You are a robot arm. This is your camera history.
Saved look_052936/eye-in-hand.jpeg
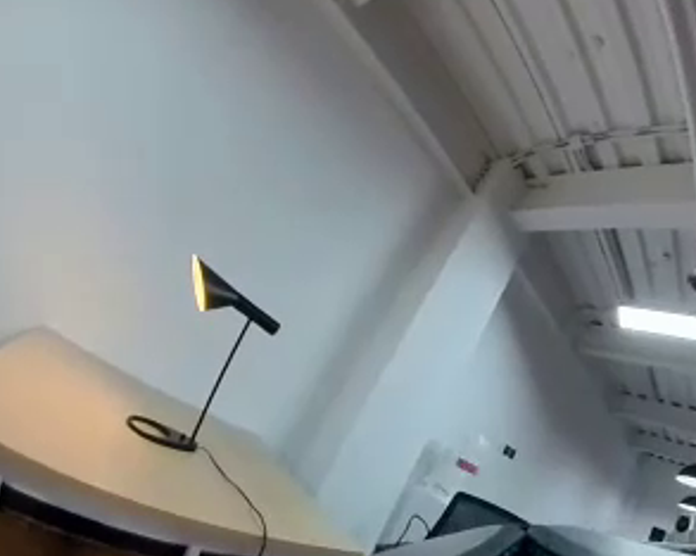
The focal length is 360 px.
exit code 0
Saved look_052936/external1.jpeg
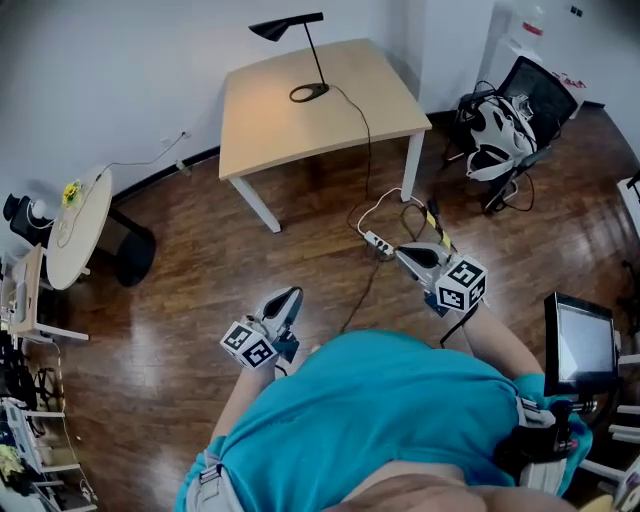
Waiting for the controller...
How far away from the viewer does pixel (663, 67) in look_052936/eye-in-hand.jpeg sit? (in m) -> 1.36m
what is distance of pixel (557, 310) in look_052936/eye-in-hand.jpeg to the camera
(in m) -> 2.99m
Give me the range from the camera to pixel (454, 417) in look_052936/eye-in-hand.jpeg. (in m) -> 2.41m
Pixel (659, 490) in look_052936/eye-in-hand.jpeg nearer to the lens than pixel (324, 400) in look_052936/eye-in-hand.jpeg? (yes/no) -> no
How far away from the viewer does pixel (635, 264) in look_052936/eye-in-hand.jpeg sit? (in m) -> 2.25m
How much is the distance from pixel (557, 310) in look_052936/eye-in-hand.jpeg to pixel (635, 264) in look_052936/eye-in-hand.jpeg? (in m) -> 0.91m
